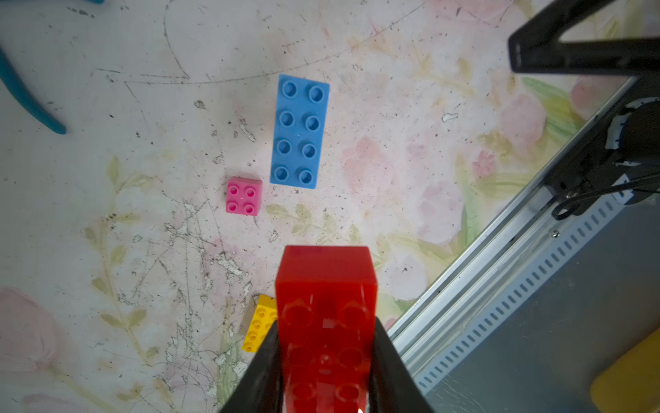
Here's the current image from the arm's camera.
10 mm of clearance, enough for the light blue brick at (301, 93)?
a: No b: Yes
a
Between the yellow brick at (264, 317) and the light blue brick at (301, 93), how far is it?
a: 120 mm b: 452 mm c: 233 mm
c
